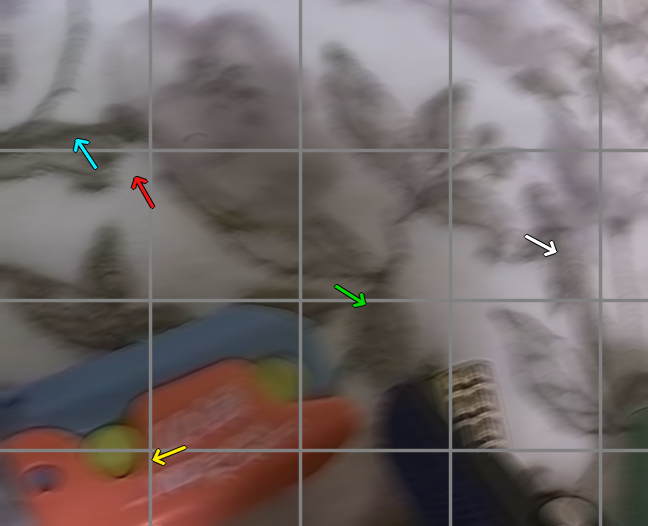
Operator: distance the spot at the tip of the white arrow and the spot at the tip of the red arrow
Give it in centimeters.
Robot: 14.2 cm.
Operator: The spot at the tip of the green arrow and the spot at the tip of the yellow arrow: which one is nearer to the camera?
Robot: The spot at the tip of the yellow arrow.
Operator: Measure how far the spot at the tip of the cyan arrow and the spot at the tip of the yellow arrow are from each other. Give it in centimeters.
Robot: 8.4 cm.
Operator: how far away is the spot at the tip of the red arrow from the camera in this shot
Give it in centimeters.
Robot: 14.7 cm.
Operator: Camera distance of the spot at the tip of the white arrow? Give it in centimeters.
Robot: 20.4 cm.
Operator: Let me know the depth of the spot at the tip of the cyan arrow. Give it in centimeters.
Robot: 14.4 cm.
